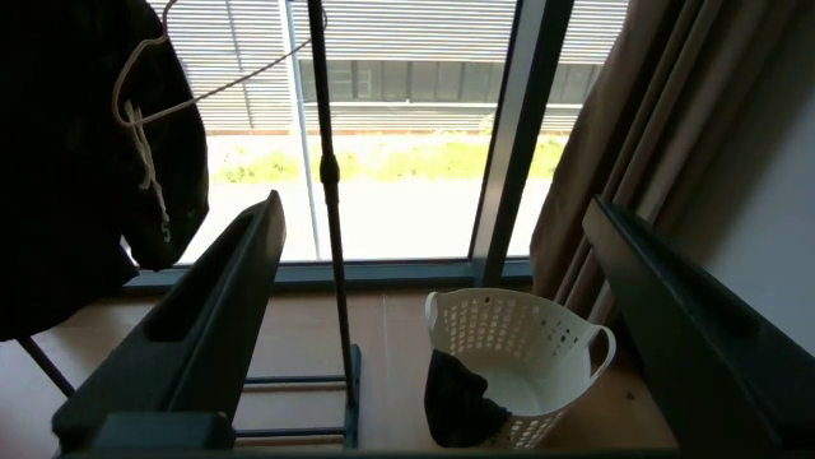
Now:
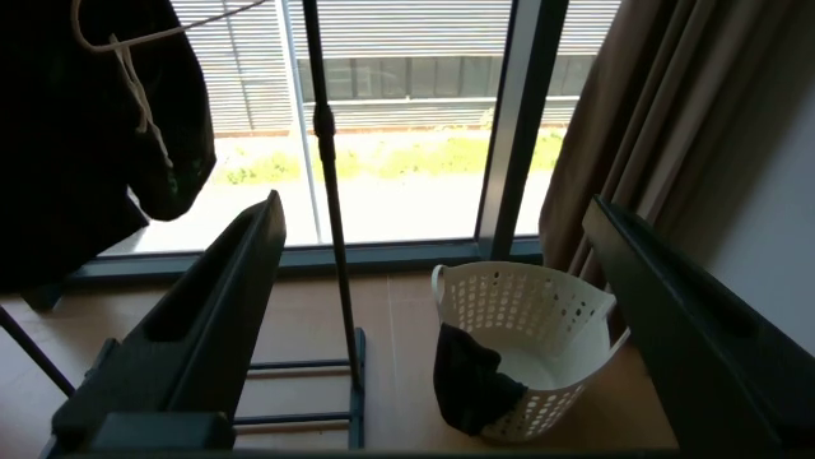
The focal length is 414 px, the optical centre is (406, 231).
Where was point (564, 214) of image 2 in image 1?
[558, 230]
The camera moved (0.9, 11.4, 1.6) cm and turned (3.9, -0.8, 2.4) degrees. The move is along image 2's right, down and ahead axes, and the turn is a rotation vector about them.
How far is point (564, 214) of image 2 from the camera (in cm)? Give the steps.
In image 1: (558, 230)
Lens distortion: small
With the camera's turn undone = (558, 230) rotated by (-3.9, 0.8, -2.4) degrees = (565, 252)
Shift in y = 252 - 214 = 38 px
Pixels from centre = 252 - 231 = 21 px
Depth = (focal length × move down - pixels from centre × move ahead) / shift = (414 × 11.4 - 21 × 1.6) / 38 = (4719.6 - 33.6) / 38 = 4686 / 38 = 123.3 cm
